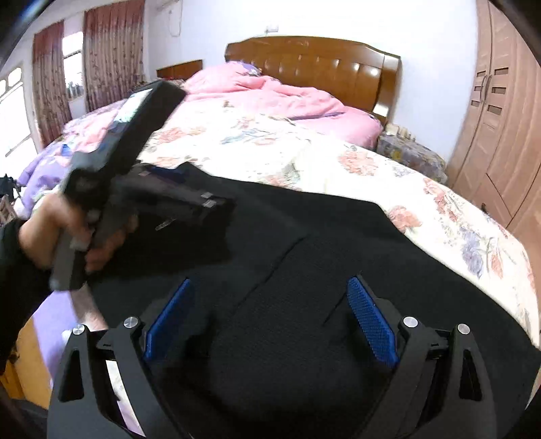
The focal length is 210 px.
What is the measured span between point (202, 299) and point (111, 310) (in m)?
0.088

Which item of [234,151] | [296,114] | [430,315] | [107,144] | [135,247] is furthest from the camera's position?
[296,114]

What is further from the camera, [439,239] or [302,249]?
[439,239]

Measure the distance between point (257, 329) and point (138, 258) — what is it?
0.129 metres

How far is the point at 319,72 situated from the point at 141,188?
5.682 ft

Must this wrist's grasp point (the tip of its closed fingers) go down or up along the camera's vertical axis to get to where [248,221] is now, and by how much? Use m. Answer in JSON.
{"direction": "up", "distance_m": 0.040}

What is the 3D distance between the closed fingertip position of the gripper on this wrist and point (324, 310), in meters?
0.046

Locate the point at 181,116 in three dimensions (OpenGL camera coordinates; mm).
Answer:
(-359, 432, -697)

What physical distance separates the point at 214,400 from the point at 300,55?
1966 millimetres

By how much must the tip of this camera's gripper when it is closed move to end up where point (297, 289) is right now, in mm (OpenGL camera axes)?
(18, -12, -21)

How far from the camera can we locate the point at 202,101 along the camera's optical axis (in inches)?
34.34

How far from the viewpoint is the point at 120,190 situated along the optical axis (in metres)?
0.117

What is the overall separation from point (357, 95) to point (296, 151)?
4.276ft

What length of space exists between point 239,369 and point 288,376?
0.100 ft

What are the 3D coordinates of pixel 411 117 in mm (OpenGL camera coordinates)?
(1072, 826, -1176)

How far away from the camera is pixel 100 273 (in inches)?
5.95

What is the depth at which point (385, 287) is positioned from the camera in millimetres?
165

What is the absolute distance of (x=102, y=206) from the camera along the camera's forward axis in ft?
0.408

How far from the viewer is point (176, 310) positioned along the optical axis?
8.8cm

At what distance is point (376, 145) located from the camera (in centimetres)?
117.8

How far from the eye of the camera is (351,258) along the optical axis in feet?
0.593

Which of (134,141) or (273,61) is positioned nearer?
(134,141)

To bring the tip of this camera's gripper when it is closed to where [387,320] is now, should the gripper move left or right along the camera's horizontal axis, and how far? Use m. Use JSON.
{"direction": "right", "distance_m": 0.048}

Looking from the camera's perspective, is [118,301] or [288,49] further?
[288,49]

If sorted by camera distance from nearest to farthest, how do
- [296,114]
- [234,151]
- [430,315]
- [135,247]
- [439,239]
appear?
1. [430,315]
2. [135,247]
3. [439,239]
4. [234,151]
5. [296,114]

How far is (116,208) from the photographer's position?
0.456 ft

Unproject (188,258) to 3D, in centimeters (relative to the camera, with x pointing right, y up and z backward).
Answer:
(-7.2, -3.0, -17.1)
